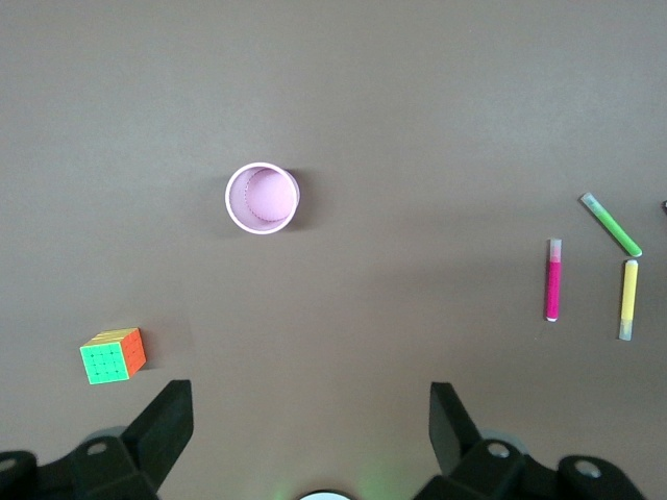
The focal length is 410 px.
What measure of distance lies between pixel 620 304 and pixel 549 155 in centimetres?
27.4

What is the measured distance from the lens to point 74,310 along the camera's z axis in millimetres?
629

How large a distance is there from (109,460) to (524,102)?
0.649 meters

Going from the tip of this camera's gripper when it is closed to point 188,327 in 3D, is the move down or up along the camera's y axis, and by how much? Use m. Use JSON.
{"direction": "down", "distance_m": 0.054}

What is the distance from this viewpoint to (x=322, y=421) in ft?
2.215

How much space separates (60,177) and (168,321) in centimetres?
26.5

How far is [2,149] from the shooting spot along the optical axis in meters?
0.581

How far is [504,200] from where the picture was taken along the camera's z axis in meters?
0.614

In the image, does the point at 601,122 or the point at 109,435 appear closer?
the point at 109,435

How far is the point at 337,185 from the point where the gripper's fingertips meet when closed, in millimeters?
468

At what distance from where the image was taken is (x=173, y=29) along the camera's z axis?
55.7cm

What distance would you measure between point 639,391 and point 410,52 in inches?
26.33

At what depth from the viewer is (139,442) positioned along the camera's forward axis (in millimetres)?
114

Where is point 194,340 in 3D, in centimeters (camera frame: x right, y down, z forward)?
(-22.7, 13.7, 64.4)

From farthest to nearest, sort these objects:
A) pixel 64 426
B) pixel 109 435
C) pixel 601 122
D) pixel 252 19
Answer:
pixel 64 426 > pixel 601 122 > pixel 252 19 > pixel 109 435

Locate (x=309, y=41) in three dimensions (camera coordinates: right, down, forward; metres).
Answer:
(-0.039, -0.300, 0.564)

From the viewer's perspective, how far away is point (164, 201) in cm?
60.1

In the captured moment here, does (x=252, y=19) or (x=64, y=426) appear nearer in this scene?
(x=252, y=19)

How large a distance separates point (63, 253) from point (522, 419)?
791 millimetres

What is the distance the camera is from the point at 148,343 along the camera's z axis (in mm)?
643

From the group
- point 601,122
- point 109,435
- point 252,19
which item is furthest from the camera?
point 601,122

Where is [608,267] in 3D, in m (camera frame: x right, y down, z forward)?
(0.433, 0.020, 0.638)

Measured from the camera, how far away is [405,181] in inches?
23.78

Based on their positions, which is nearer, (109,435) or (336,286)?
(109,435)

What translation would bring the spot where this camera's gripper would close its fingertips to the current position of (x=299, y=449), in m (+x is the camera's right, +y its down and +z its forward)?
(-0.053, 0.270, 0.520)

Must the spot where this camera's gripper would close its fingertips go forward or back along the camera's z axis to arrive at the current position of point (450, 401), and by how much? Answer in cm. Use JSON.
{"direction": "back", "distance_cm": 3.2}

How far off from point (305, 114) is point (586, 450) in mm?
734
